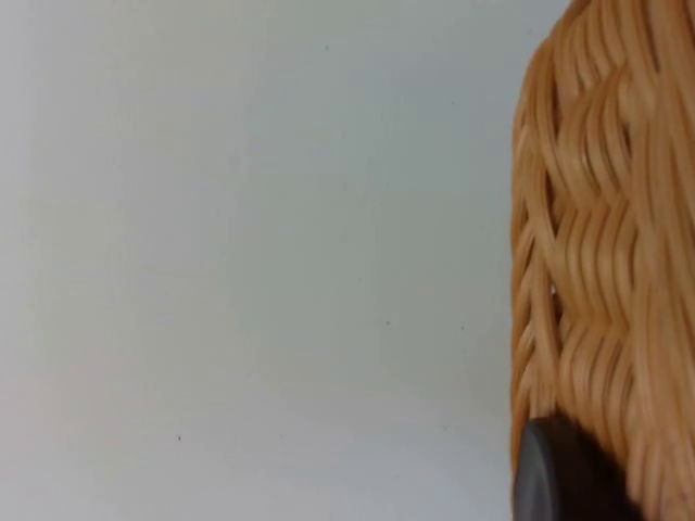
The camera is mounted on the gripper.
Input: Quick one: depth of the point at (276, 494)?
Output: 9.7 inches
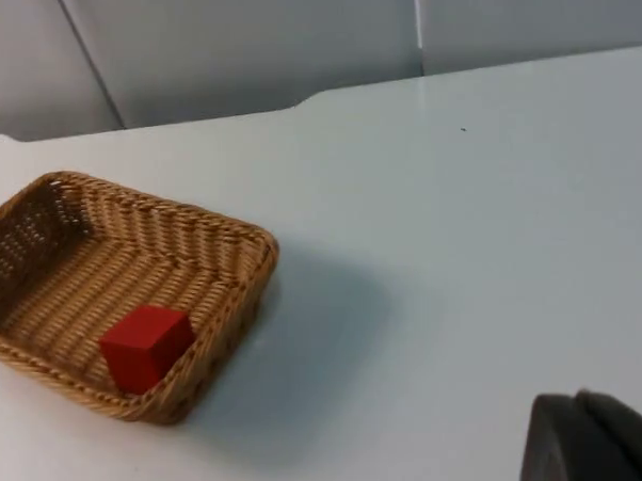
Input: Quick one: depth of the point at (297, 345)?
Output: 21.4 inches
